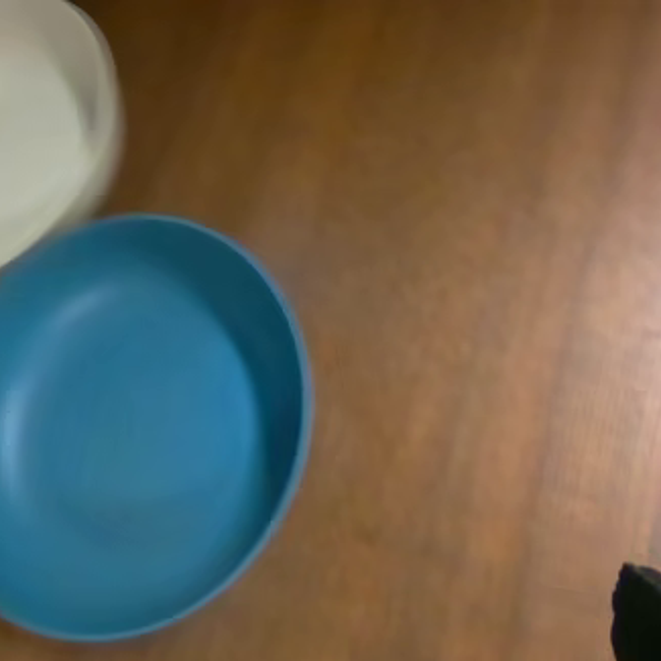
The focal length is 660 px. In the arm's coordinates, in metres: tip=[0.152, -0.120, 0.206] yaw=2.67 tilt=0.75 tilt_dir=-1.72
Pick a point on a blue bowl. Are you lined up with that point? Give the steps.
Blue bowl: pixel (123, 399)
Going straight down, the gripper lands at: (405, 569)
Gap right in the image ≈ -0.144 m
Gap up in the image ≈ 0.086 m
Image right, in the arm's axes = (cos(yaw), sin(yaw)) = (cos(2.67), sin(2.67)) = (-0.891, 0.454)
Image up, in the arm's axes = (-sin(yaw), cos(yaw)) = (-0.454, -0.891)
Move = gap right × image right + gap up × image up = -0.144 × (-0.891, 0.454) + 0.086 × (-0.454, -0.891) = (0.089, -0.142) m
Goal = tip + move = (0.152, -0.120) + (0.089, -0.142) = (0.241, -0.262) m
Distance to move = √(0.089² + (-0.142)²) = 0.168 m
Lined up (within 0.02 m)? 0.168 ≥ 0.02, so no
